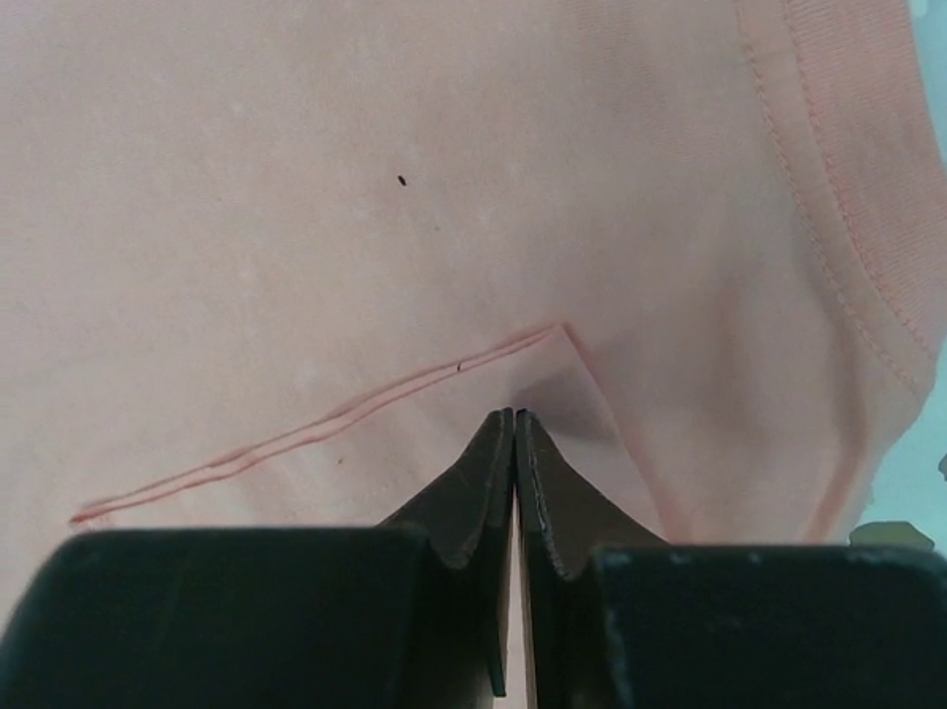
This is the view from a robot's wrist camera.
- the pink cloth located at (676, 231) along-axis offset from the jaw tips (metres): 0.03
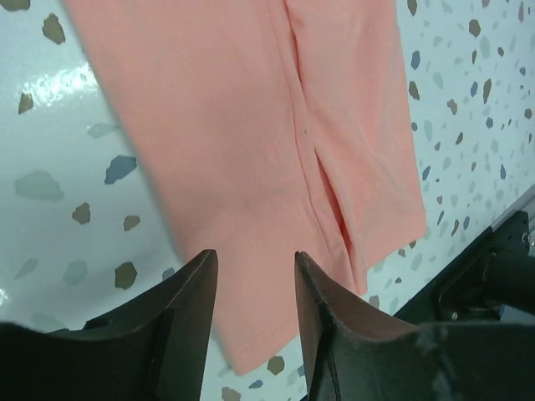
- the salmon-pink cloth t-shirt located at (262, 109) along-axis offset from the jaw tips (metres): 0.11
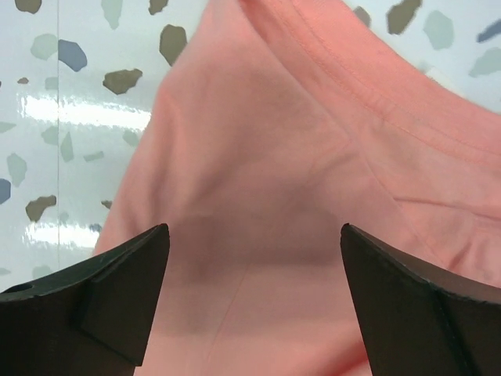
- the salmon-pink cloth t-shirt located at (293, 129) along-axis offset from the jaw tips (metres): 0.04
